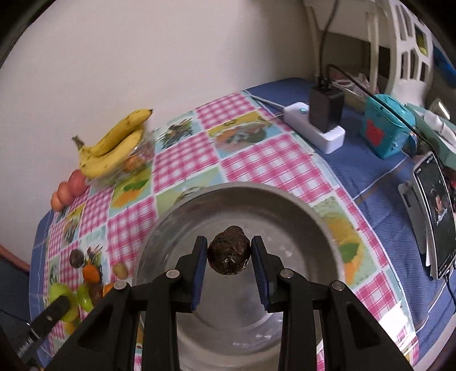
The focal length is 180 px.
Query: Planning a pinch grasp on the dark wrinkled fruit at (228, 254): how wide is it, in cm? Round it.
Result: 3 centimetres.
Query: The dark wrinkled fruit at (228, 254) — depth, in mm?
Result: 105 millimetres.
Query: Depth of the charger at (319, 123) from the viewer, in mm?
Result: 220 millimetres.
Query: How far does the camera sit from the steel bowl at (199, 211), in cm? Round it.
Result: 22 centimetres.
